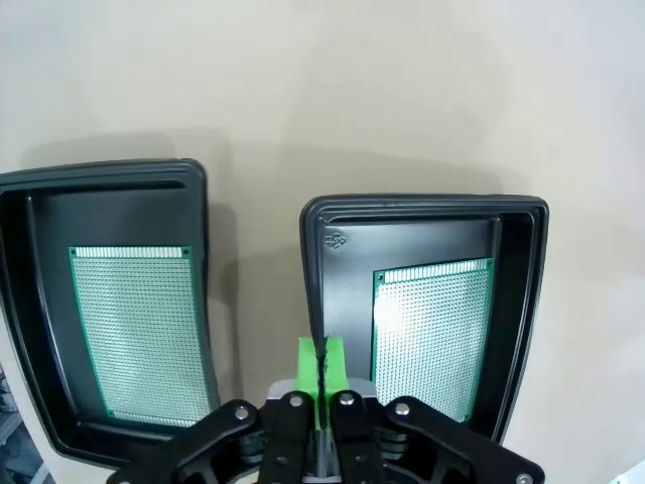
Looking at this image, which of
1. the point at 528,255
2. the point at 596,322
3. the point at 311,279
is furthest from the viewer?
the point at 596,322

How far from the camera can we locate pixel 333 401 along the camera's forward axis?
0.350ft

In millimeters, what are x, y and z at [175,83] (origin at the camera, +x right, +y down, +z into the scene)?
(-77, -86, 166)

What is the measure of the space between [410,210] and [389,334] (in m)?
0.069

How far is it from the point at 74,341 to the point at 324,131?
19.9 centimetres

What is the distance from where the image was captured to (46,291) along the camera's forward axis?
0.179m

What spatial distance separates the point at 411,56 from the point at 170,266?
6.79 inches

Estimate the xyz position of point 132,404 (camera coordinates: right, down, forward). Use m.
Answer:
(-0.126, 0.104, 0.200)

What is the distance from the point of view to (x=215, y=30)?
0.162 meters

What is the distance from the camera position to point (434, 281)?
175 millimetres

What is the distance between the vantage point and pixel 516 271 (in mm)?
169

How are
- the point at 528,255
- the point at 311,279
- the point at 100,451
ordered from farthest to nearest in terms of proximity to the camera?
the point at 100,451 → the point at 528,255 → the point at 311,279

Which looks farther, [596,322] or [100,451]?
[596,322]

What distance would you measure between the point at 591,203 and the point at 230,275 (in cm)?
24.2

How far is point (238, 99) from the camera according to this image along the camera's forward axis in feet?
0.565

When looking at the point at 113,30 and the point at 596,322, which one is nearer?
the point at 113,30

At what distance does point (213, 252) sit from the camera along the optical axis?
0.187 m

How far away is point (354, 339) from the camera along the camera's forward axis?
17.5 cm

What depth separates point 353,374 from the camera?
180 mm

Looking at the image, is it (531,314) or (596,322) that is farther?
(596,322)

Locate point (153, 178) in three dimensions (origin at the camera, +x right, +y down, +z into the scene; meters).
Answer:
(-0.076, -0.030, 0.148)

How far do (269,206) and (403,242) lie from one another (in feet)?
0.230

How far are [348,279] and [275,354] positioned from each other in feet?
0.231
